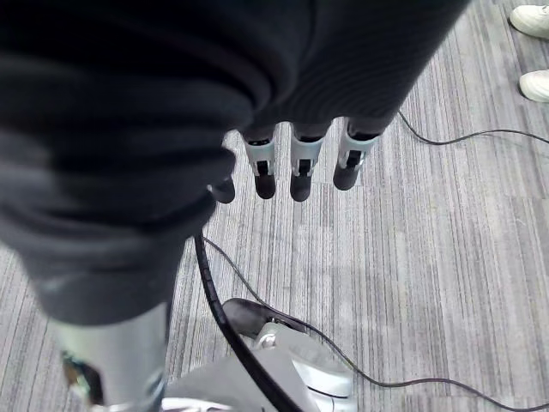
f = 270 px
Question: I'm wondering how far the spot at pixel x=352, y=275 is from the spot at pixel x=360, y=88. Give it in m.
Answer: Around 0.585 meters

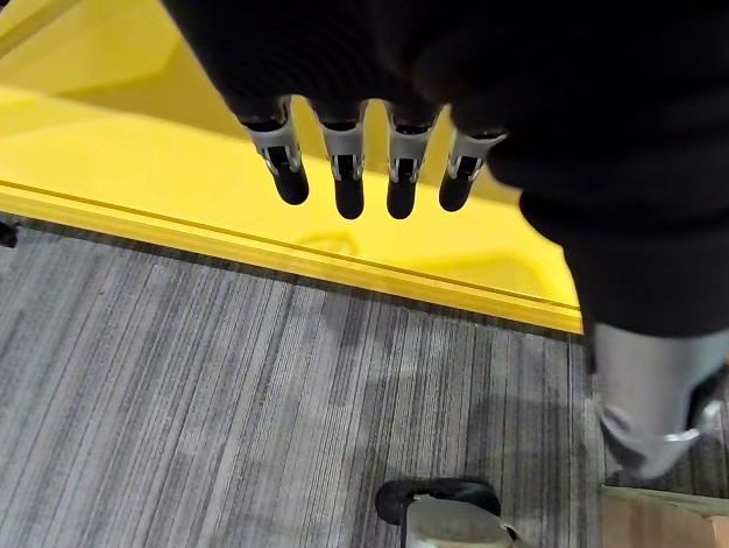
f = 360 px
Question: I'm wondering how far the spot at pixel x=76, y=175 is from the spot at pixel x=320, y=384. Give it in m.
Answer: Around 0.403 meters

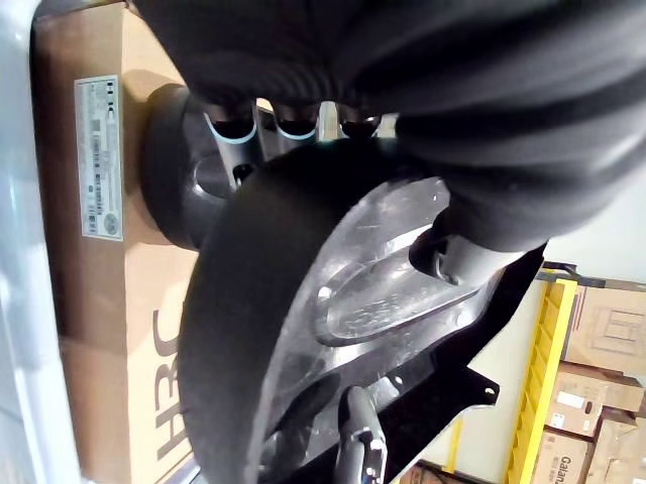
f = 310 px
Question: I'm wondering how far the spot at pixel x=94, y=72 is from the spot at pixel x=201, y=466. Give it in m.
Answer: Around 0.256 meters

